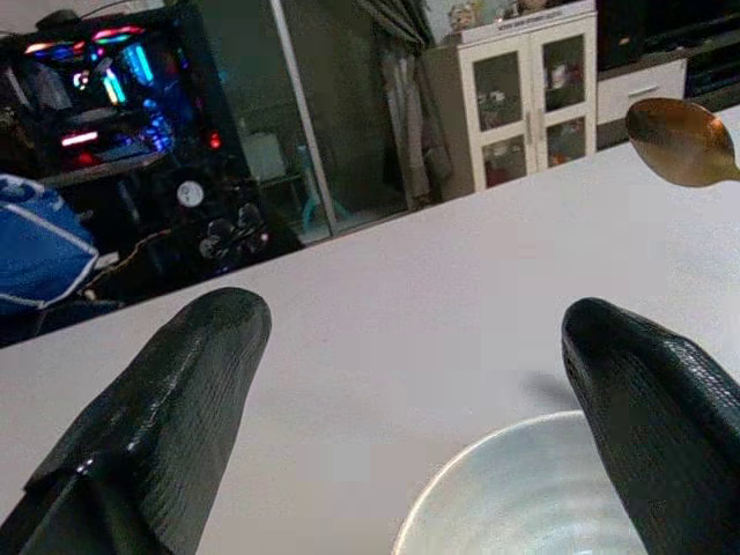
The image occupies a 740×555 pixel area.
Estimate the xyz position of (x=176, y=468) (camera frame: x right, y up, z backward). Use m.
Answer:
(-0.028, -0.026, -0.064)

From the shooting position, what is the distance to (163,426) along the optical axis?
0.201 feet

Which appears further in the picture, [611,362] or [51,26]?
[51,26]

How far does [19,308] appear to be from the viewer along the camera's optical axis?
2.125 ft

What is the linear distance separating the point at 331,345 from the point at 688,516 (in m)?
0.339

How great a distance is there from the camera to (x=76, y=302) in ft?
2.229

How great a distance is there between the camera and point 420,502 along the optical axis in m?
0.175

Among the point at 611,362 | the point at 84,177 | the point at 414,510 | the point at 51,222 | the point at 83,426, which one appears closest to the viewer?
the point at 83,426

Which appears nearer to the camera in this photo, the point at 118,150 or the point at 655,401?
the point at 655,401

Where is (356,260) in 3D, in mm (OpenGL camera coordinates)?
(-23, 18, -544)

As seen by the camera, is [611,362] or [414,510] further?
[414,510]

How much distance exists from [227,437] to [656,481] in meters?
0.070

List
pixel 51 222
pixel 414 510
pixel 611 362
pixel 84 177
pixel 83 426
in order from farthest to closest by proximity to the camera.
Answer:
pixel 84 177, pixel 51 222, pixel 414 510, pixel 611 362, pixel 83 426

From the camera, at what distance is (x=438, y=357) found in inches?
13.78

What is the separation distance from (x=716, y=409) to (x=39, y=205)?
2.833 ft

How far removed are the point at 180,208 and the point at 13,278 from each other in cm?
30.6

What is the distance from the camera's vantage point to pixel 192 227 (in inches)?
35.30

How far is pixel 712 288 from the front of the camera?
1.175 ft

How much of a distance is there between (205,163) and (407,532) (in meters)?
0.891

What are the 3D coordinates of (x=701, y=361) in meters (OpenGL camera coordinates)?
(0.047, -0.012, -0.069)

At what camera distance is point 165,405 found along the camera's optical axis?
0.063 m

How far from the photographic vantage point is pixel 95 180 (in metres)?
0.854

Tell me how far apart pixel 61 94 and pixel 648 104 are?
1.123 metres
